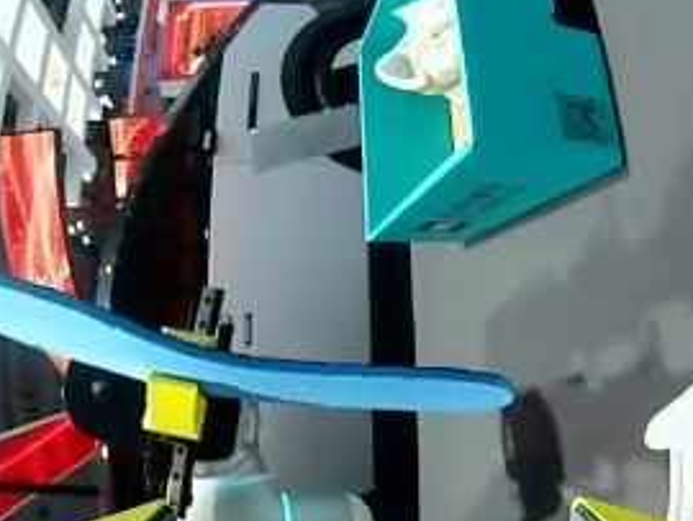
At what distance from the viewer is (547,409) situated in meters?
0.525

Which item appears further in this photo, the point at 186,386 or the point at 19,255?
the point at 19,255

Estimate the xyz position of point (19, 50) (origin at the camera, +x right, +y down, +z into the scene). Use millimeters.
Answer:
(-4274, -2853, 5833)

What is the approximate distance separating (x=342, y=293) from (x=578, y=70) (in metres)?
2.376

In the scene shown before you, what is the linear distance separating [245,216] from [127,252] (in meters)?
0.628

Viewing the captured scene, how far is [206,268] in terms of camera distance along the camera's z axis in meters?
2.682

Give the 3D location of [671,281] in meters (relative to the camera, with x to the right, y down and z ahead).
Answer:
(0.238, 0.010, 0.350)

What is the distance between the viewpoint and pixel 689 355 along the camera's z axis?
327 mm

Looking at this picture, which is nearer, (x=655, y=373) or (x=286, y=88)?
(x=655, y=373)

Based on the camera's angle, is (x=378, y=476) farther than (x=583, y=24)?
Yes

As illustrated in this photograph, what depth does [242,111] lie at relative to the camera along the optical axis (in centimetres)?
277.9

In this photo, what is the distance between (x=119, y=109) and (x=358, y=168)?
5.121 meters

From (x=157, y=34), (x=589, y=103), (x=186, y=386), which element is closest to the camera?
(x=186, y=386)

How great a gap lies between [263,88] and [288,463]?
1.953 meters

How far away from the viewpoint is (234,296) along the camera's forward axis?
8.605ft

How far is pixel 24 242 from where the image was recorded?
5580 mm

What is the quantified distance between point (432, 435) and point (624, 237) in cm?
59.8

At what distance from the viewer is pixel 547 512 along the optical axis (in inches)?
19.99

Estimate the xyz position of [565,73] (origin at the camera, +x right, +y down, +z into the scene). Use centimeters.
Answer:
(17.6, -15.7, 40.2)

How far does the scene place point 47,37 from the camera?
6187mm

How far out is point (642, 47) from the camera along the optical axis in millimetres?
366

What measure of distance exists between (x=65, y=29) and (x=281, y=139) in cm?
726.9

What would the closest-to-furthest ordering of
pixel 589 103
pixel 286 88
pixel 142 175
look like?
pixel 589 103 < pixel 142 175 < pixel 286 88
